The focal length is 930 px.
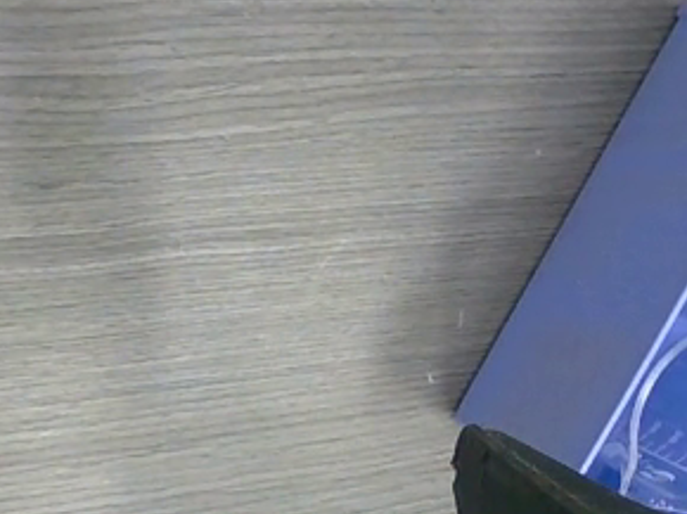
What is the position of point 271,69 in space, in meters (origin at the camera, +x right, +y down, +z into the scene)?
(-0.023, -0.057, 0.288)

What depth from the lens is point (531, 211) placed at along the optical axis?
0.337 m

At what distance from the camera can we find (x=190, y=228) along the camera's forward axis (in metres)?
0.284

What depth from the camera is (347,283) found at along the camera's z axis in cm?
31.1

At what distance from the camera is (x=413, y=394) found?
32.9 cm

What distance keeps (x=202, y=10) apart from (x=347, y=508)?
0.173 metres

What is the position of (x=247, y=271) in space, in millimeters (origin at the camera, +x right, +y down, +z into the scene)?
(-31, 5, 295)

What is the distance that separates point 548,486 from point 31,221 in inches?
7.52

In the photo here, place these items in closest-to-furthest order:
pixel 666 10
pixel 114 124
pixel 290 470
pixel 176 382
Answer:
pixel 114 124
pixel 176 382
pixel 290 470
pixel 666 10

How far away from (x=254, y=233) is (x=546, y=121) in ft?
0.362

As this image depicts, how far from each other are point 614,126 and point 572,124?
0.018m

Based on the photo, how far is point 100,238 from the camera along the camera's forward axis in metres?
0.273

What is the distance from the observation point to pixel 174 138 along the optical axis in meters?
0.278

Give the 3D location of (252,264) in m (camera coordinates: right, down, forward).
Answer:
(-0.029, 0.002, 0.295)

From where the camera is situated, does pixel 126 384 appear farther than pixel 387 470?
No

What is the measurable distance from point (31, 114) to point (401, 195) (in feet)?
0.400

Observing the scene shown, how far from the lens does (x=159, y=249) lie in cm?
28.1

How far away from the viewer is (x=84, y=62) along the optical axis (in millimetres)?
263

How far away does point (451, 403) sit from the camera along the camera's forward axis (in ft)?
1.103

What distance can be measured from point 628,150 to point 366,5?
10.5cm

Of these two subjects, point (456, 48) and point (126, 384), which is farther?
point (456, 48)

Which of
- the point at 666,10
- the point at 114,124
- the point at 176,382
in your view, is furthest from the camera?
the point at 666,10

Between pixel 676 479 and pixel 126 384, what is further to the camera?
pixel 676 479
